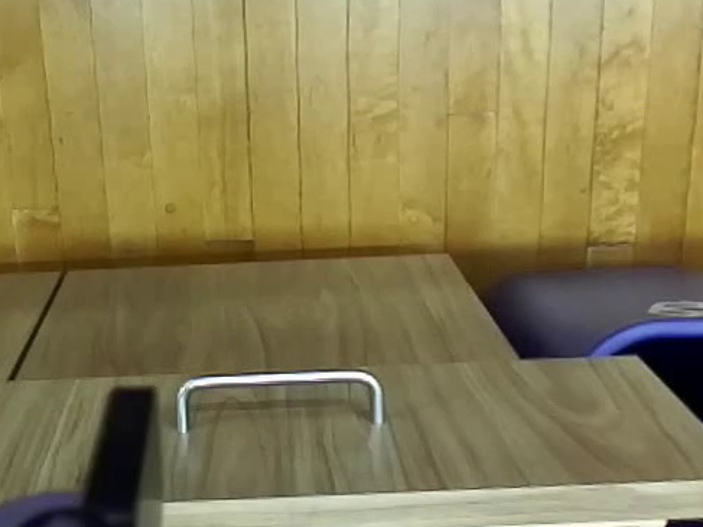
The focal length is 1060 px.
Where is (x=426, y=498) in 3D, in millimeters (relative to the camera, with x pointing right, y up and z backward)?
(34, -109, -489)

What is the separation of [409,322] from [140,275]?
327 millimetres

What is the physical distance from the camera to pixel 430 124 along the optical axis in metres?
1.283

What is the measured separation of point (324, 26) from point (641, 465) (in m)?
0.830

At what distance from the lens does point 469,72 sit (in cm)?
126.9

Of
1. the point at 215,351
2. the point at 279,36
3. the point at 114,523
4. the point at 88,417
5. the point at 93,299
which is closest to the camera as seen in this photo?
the point at 114,523

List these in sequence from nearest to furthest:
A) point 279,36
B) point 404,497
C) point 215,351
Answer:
point 404,497 < point 215,351 < point 279,36

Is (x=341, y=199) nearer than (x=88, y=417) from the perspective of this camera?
No

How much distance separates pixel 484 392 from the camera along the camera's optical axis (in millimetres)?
597

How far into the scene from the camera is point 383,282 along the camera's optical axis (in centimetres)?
110.9

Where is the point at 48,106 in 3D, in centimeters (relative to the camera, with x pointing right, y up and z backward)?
(-35.8, 18.6, -122.7)

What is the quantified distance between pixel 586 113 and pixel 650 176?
0.114 meters

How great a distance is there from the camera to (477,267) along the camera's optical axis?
134.2 centimetres

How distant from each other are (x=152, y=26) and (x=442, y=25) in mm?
334

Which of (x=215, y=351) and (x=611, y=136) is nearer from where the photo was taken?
(x=215, y=351)

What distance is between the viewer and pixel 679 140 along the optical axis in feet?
4.328

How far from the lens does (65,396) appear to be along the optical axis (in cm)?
58.9

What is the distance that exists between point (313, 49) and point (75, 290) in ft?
1.303

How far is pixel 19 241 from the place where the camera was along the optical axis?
1.267 meters

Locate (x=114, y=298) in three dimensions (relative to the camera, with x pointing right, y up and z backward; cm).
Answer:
(-24.3, -3.5, -106.6)

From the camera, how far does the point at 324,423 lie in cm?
55.8

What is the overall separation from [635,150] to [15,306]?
750 millimetres

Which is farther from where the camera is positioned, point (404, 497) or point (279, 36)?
point (279, 36)
